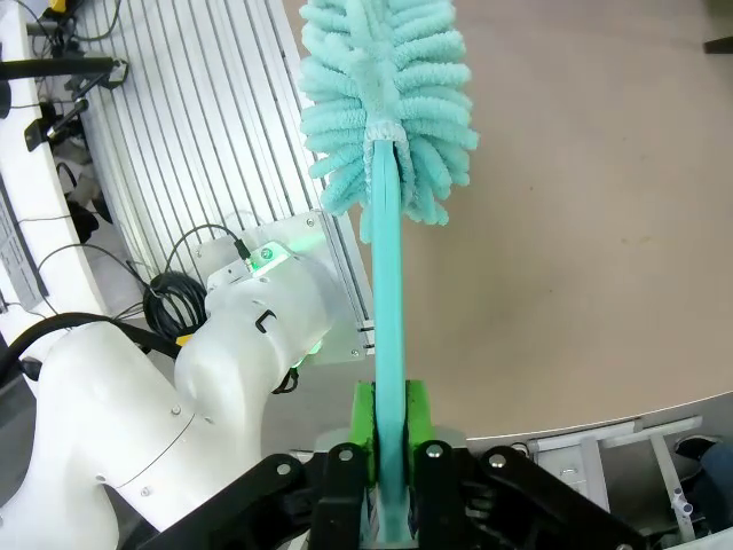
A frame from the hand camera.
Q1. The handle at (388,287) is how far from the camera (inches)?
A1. 5.0 inches

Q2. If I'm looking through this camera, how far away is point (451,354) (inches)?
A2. 17.6 inches

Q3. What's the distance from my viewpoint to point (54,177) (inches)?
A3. 23.9 inches

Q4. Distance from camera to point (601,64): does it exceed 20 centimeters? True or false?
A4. true

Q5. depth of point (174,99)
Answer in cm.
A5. 57.1 centimeters

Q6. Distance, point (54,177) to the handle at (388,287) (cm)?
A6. 76.4 centimeters

